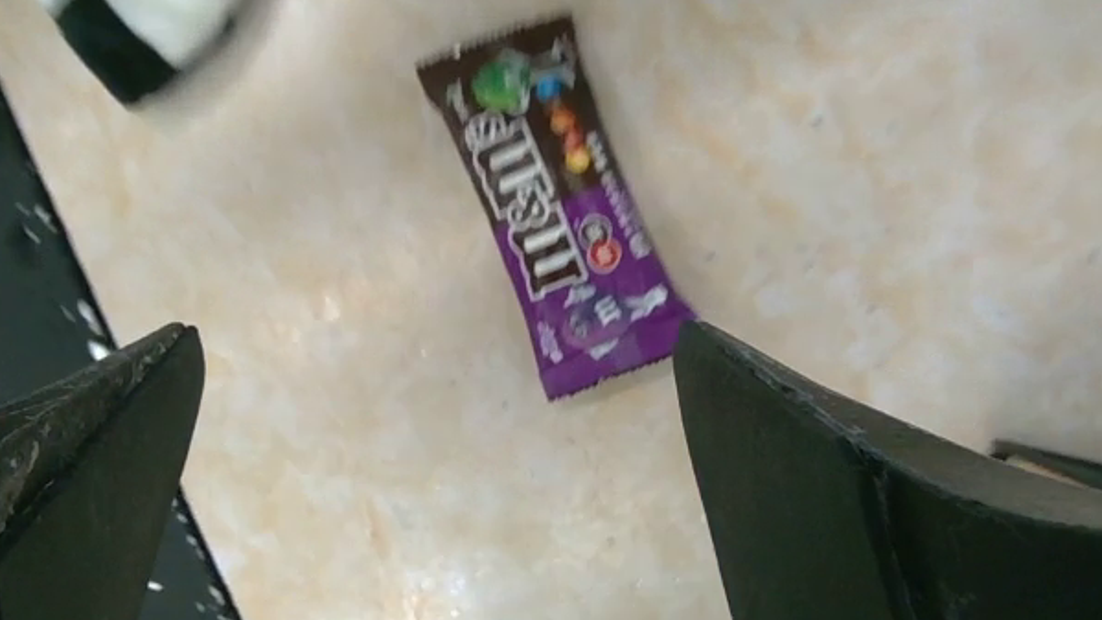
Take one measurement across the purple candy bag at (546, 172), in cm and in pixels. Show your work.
Real span ≈ 13.6 cm
Edge pixels: (492, 38), (626, 370)
Span in pixels = sqrt((626 - 492)^2 + (370 - 38)^2) = 358 px
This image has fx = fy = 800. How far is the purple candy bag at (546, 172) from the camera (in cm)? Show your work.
Distance = focal length * real span / span in pixels = 800 * 13.6 / 358 = 30.4 cm
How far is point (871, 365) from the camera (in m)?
0.303
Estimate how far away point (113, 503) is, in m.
0.108
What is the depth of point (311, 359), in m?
0.320
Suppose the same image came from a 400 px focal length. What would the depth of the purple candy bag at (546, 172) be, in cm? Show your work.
Distance = focal length * real span / span in pixels = 400 * 13.6 / 358 = 15.2 cm
